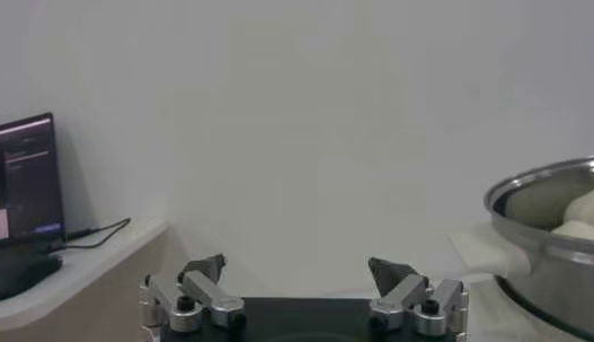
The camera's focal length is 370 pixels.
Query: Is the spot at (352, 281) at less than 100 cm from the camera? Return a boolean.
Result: true
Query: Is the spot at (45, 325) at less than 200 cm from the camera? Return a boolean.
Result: true
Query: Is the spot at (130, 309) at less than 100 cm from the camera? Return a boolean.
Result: true
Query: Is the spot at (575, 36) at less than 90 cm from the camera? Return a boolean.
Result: true
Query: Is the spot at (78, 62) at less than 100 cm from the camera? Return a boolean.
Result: true
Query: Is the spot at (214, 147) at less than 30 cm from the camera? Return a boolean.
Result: false
